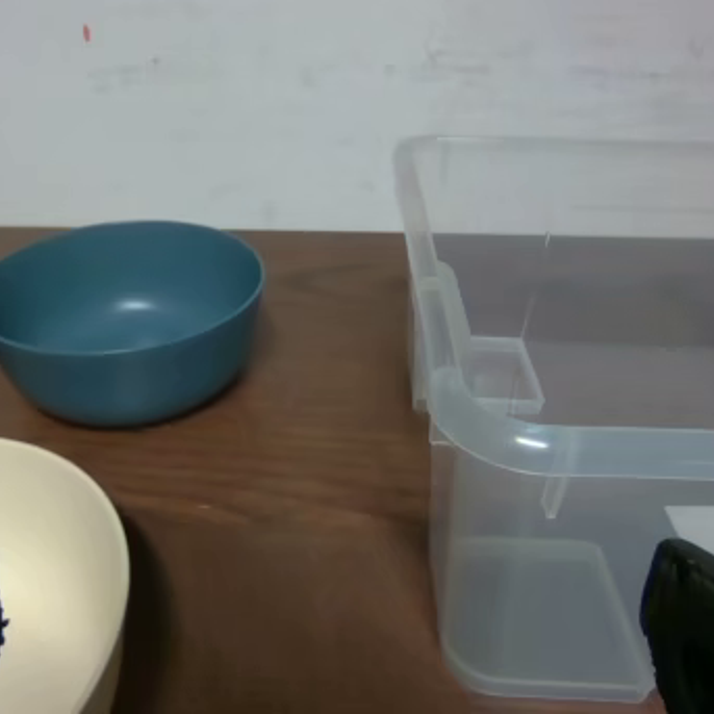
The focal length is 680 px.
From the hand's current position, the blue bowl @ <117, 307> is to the left.
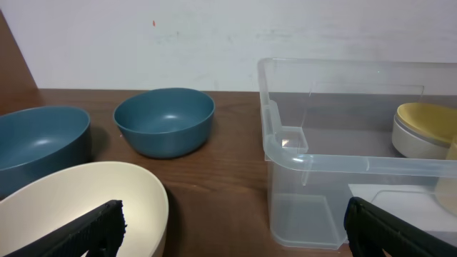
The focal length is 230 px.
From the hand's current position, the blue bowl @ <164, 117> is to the left.
